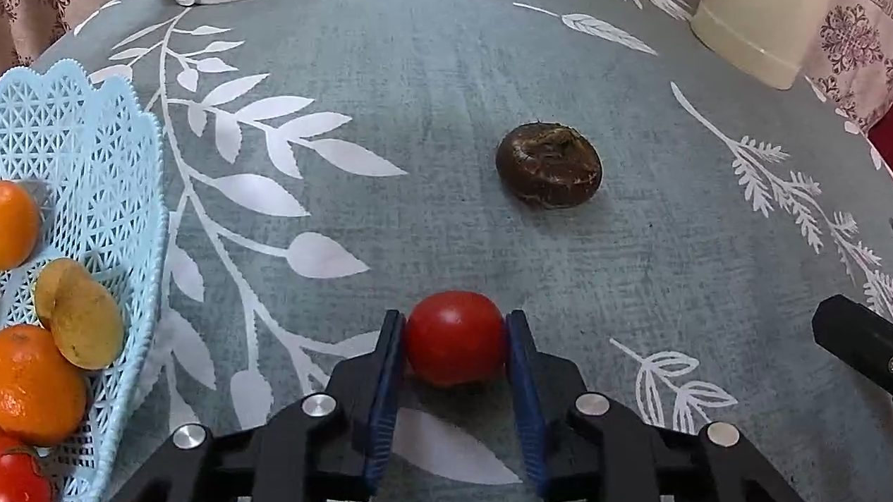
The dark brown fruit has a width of 43 millimeters.
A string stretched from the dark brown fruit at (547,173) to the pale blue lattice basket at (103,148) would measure 173 millimeters.
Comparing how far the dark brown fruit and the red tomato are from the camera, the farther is the dark brown fruit.
